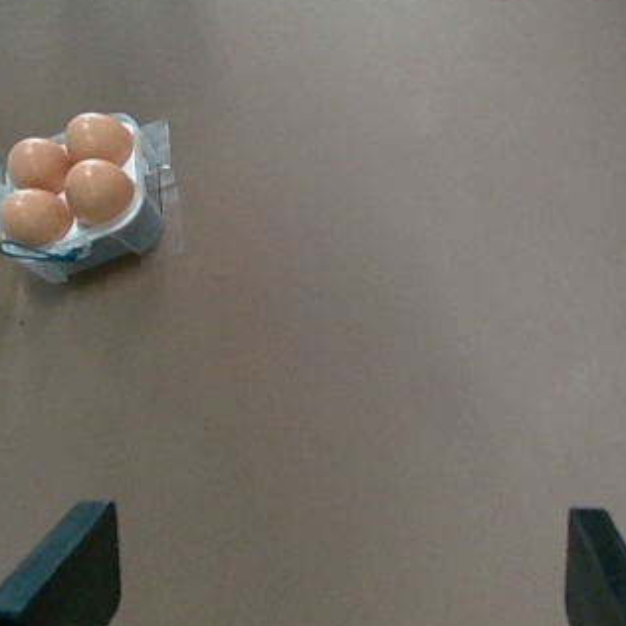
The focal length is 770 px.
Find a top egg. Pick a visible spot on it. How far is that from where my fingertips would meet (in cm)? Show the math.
Where the fingertips would meet: at (348, 521), depth ≈ 16.4 cm
Top egg: at (92, 135), depth ≈ 50.0 cm
Ahead = object depth - fingertip depth = 50.0 - 16.4 = 33.6 cm
Right of the fingertips ≈ -19.0 cm
Down from the fingertips ≈ -13.0 cm
Straight-line distance = √(ahead² + right² + down²) = √(33.6² + (-19.0)² + (-13.0)²) = 40.7 cm
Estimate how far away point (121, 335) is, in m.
0.470
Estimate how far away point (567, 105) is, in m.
0.480
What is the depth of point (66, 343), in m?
0.477
